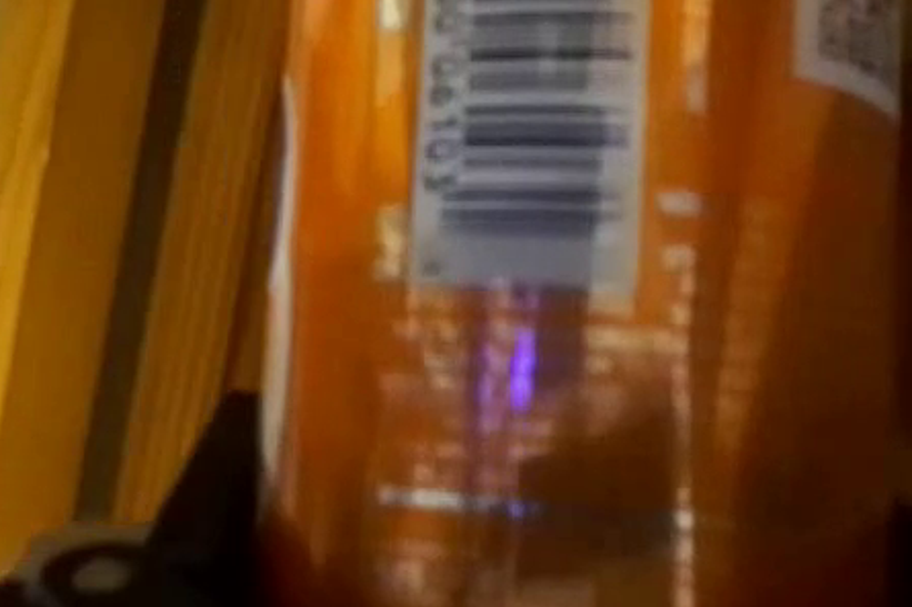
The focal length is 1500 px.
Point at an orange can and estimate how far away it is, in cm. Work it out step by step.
Location: (578, 361)
Opposite edges: (275, 261), (892, 270)
Size in pixels = sqrt((892 - 275)^2 + (270 - 261)^2) = 617 px
True size: about 5.2 cm
Distance from the camera = focal length * true size / size in pixels = 1500 * 5.2 / 617 = 12.6 cm
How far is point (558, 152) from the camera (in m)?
0.119
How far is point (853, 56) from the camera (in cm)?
12.5
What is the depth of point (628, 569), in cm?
11.6
